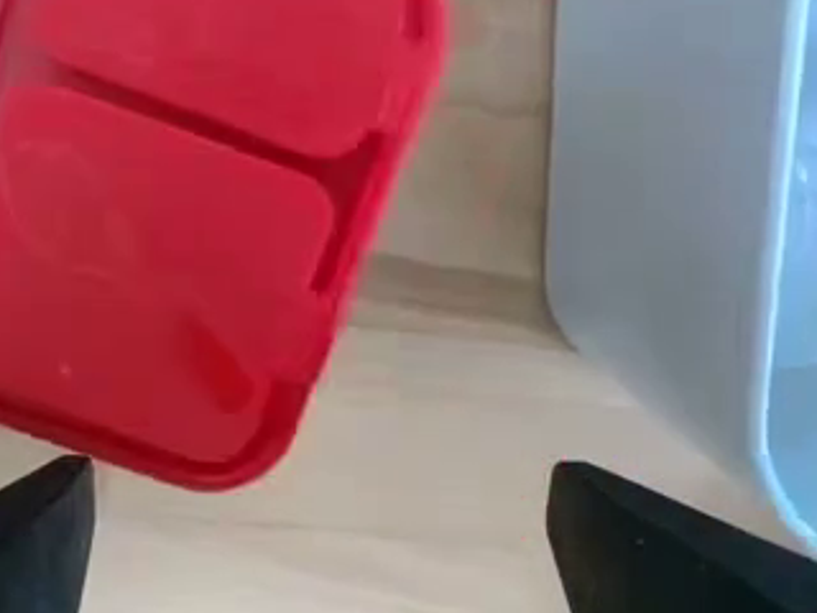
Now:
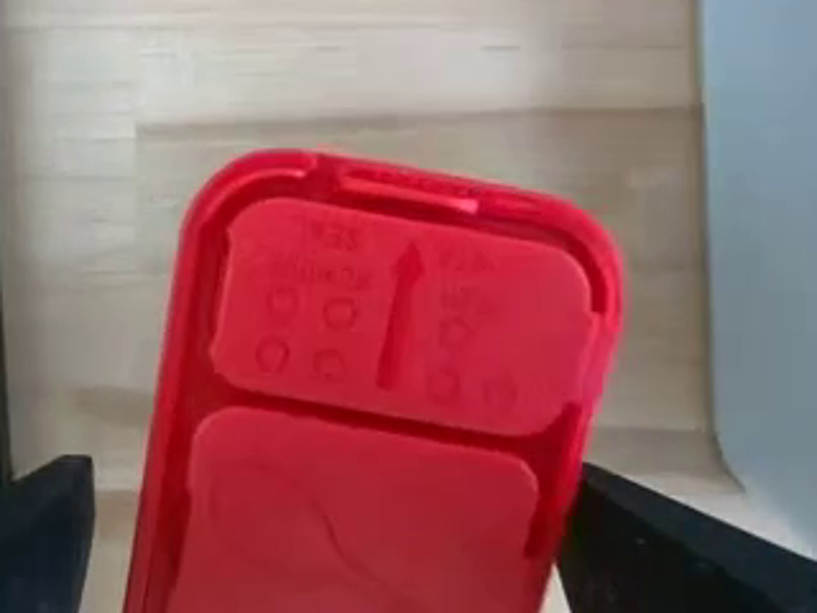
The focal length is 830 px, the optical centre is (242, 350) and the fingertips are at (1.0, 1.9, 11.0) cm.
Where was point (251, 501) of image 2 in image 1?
[45, 184]
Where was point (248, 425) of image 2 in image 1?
[53, 98]
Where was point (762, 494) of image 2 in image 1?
[590, 345]
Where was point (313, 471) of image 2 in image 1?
[108, 159]
